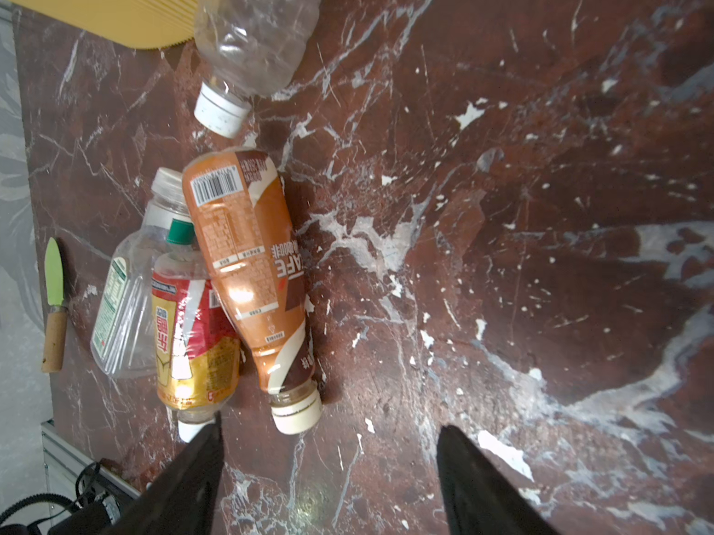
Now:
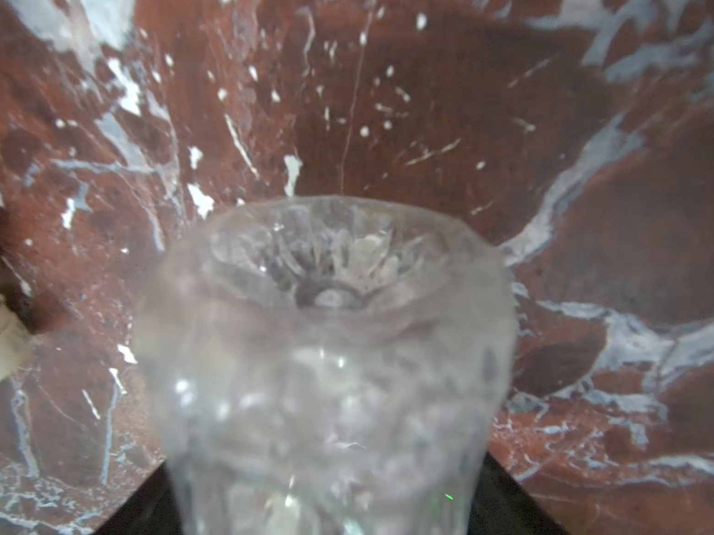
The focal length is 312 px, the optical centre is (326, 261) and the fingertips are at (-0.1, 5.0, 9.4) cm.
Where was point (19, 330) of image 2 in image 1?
[320, 399]
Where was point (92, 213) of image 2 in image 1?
[368, 341]
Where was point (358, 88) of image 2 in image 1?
[518, 288]
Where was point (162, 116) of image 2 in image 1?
[411, 298]
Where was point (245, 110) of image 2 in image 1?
[455, 297]
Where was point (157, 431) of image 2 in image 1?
[378, 488]
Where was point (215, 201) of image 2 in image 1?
[435, 339]
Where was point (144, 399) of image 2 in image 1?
[374, 460]
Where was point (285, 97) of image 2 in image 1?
[477, 291]
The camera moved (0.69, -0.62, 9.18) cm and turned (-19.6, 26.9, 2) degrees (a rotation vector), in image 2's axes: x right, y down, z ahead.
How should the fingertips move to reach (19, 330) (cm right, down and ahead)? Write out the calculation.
In image 1: (320, 399)
Lens distortion: small
Corrected for the turn = (320, 399) rotated by (19.6, -26.9, -2) degrees = (170, 294)
Parallax in x = 170 − 19 = 151 px
Pixels from centre = 170 − 326 = -156 px
Depth = (focal length × move right − pixels from centre × move ahead) ÷ parallax = (312 × 0.69 − (-156) × 9.18) ÷ 151 = (215.28 − (-1432.08)) ÷ 151 = 1647.36 ÷ 151 = 10.9 cm
Right of the camera ≈ -10.8 cm
Down from the camera ≈ 2.2 cm
From the fingertips = (right, down, depth) − fingertips = (-10.8, 2.2, 10.9) − (-0.1, 5.0, 9.4) = (-10.7, -2.8, 1.5) cm
Would closing now pinch that exact spot? no
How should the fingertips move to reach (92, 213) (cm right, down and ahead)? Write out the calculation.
In image 1: (368, 341)
Lens distortion: small
Corrected for the turn = (368, 341) rotated by (19.6, -26.9, -2) degrees = (218, 233)
Parallax in x = 218 − 92 = 126 px
Pixels from centre = 218 − 326 = -108 px
Depth = (focal length × move right − pixels from centre × move ahead) ÷ parallax = (312 × 0.69 − (-108) × 9.18) ÷ 126 = (215.28 − (-991.44)) ÷ 126 = 1206.72 ÷ 126 = 9.6 cm
Right of the camera = (x − centre x) × depth ÷ focal length = (92 − 326) × 9.6 ÷ 312 = -7.2 cm
Down from the camera = (y − centre y) × depth ÷ focal length = (213 − 261) × 9.6 ÷ 312 = -1.5 cm
From the fingertips = (right, down, depth) − fingertips = (-7.2, -1.5, 9.6) − (-0.1, 5.0, 9.4) = (-7.1, -6.5, 0.2) cm
Would closing now pinch that exact spot? no
